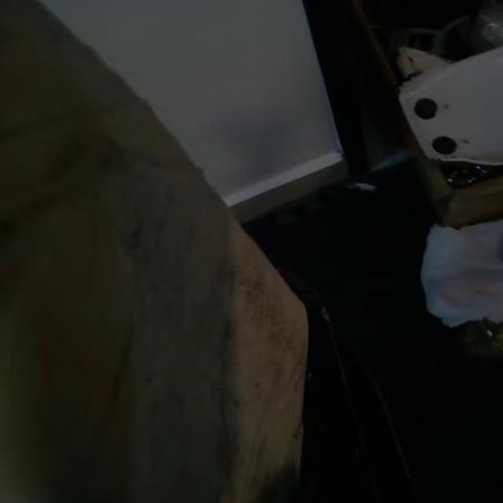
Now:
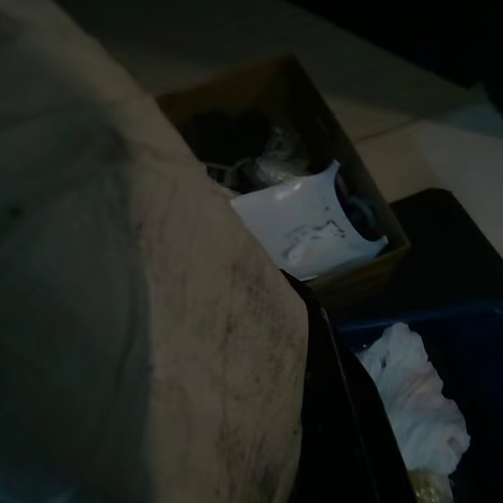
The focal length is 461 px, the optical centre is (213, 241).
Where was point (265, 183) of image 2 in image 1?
[492, 43]
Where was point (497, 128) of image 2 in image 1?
out of view
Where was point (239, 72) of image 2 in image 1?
out of view
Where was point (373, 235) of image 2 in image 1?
out of view
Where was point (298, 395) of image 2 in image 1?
on the gripper
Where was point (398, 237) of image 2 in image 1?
out of view
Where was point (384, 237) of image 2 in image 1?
out of view
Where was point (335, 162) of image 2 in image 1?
out of view
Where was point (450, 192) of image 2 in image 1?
out of view
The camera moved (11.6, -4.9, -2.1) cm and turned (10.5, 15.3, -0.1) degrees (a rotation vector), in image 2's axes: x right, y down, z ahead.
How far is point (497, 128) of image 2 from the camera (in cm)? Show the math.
Same point in image 1: out of view, so can't triangulate
Depth ≈ 93.3 cm
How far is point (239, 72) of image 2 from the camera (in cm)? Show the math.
Same point in image 1: out of view, so can't triangulate
Depth ≈ 85.6 cm
